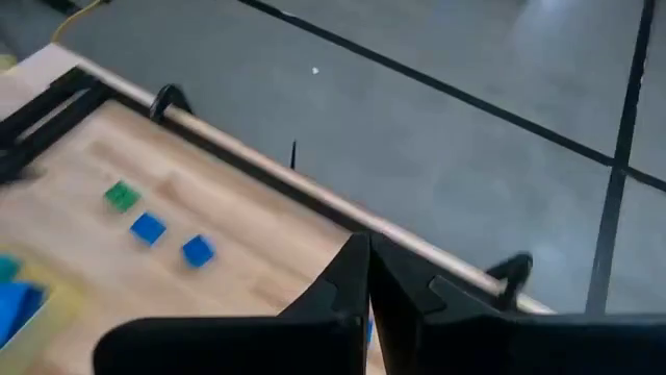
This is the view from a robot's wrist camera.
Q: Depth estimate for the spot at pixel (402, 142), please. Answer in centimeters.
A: 171.4
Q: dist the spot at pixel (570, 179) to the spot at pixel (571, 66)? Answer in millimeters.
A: 897
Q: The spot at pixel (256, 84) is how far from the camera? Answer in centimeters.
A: 184.1
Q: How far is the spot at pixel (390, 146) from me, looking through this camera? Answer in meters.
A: 1.698
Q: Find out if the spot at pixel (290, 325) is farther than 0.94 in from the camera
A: yes
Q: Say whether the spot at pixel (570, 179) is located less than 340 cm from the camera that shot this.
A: yes
